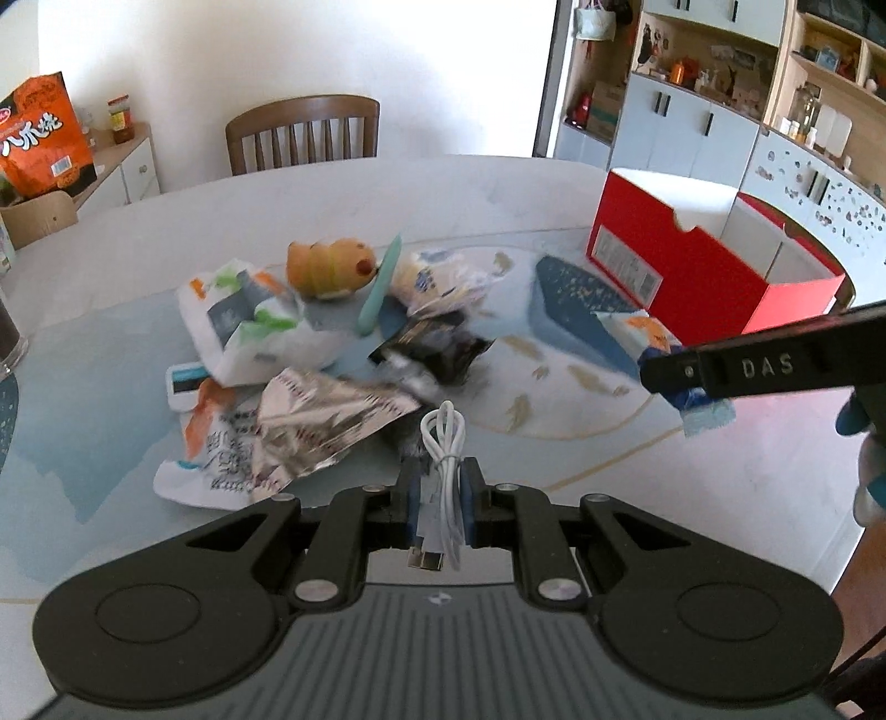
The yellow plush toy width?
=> Around 4.2 cm across.
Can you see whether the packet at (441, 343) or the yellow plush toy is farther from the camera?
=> The yellow plush toy is further away.
